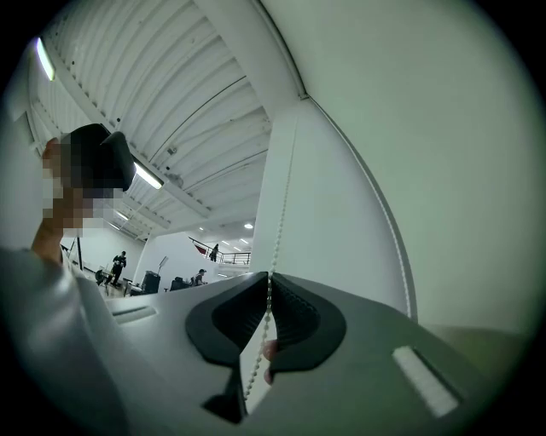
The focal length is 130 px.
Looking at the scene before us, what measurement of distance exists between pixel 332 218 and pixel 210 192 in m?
2.00

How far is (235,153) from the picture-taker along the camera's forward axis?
1.31 metres

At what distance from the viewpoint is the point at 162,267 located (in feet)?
10.71

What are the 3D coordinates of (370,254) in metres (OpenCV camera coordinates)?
(0.121, 0.051, 0.132)

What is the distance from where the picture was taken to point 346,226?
0.543 feet

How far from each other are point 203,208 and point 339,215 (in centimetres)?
237.3

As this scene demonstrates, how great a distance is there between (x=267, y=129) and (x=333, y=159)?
1079 mm

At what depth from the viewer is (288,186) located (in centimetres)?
26.2

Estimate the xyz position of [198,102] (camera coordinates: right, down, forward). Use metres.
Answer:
(-0.647, -0.971, 0.820)

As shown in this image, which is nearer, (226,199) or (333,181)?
(333,181)

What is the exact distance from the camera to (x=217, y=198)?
1996 millimetres

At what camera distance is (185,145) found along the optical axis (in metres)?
1.19

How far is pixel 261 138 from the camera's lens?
115.6 cm

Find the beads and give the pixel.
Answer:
(270,293)

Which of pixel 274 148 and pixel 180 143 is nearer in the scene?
pixel 274 148

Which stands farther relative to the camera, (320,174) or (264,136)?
(264,136)

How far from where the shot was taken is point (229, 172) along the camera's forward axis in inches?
60.33

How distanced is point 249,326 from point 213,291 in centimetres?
4.1
